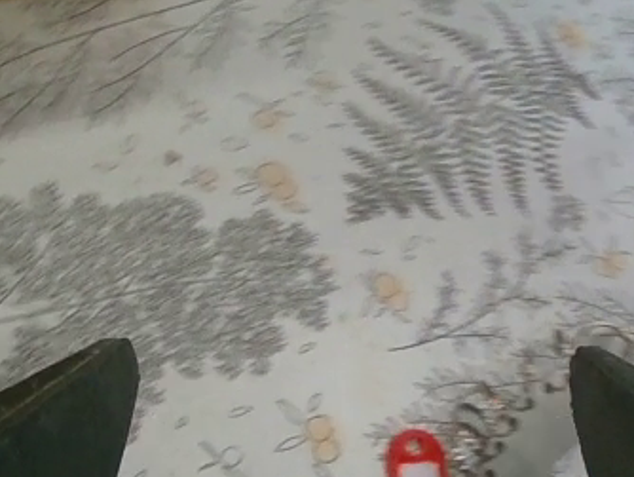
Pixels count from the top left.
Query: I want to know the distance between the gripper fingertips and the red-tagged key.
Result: 12.5 centimeters
